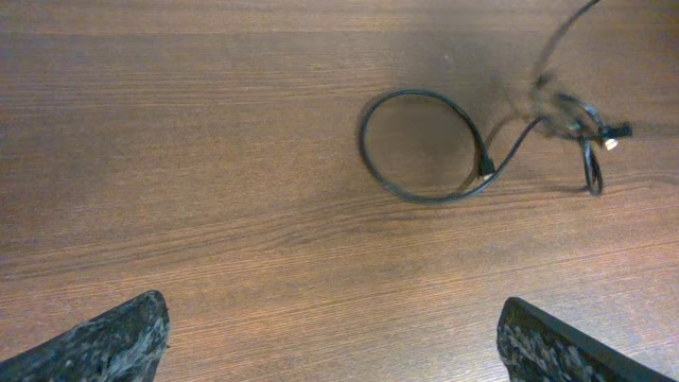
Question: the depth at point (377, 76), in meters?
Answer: Maybe 0.445 m.

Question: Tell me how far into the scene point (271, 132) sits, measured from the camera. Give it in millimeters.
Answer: It's roughly 388 mm from the lens.

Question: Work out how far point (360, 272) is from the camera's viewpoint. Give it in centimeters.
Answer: It's about 34.8 cm away.

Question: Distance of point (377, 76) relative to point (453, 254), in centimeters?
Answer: The distance is about 24.0 cm.

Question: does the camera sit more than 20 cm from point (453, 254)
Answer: yes

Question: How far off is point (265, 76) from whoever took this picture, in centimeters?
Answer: 41.4 cm or so.

